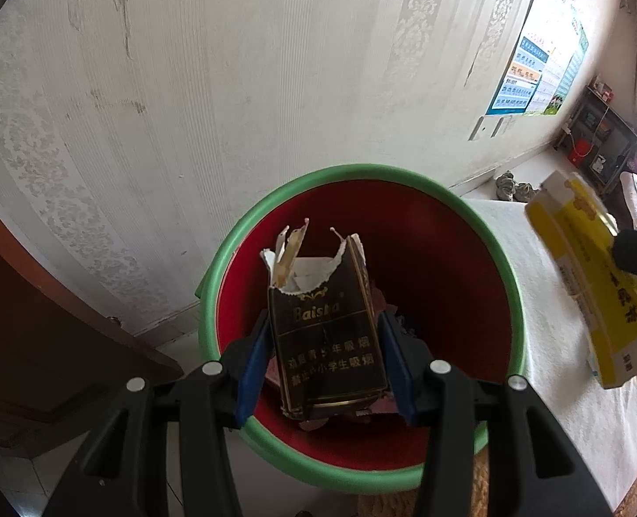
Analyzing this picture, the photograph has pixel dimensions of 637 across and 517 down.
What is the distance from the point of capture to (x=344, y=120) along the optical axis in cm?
36.9

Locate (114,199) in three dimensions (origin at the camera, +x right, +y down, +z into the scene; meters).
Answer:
(-0.246, -0.069, 0.251)

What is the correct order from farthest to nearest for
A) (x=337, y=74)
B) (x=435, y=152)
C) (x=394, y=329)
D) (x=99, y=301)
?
(x=435, y=152), (x=99, y=301), (x=337, y=74), (x=394, y=329)

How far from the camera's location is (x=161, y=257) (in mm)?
376

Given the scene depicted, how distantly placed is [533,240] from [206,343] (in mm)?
351

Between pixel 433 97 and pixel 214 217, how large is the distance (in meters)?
0.454

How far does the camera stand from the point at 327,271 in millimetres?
121

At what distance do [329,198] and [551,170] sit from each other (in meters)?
2.008

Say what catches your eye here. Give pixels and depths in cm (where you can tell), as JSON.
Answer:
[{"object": "torn dark brown cigarette pack", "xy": [324, 346], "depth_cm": 10.7}, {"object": "yellow carton", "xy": [593, 292]}]

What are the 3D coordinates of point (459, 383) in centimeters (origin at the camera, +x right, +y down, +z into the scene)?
(4.2, 3.8, 6.7)

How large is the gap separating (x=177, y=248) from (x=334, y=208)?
27.5 centimetres

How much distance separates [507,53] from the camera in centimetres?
38.8

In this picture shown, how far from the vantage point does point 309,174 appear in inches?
8.51

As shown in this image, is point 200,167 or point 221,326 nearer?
point 221,326

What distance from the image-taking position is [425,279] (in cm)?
27.4

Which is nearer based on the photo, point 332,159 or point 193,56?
point 193,56

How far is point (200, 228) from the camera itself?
0.382 meters

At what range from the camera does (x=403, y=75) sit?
34.2 cm
